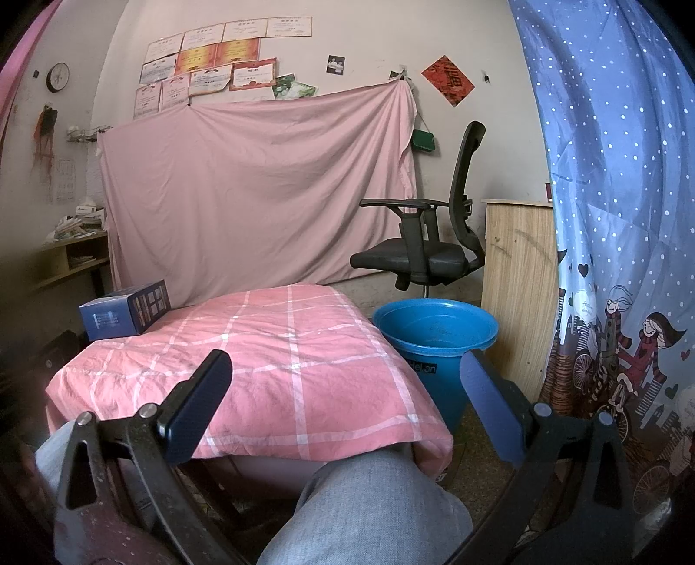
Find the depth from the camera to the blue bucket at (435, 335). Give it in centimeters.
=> 62.4 centimeters
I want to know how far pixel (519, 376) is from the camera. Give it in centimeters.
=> 71.0 centimeters
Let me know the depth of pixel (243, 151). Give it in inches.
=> 48.0 inches
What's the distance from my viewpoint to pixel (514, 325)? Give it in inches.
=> 29.2 inches
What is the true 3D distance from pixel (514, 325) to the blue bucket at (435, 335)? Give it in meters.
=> 0.363 meters
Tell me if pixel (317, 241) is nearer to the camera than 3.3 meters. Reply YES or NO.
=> YES
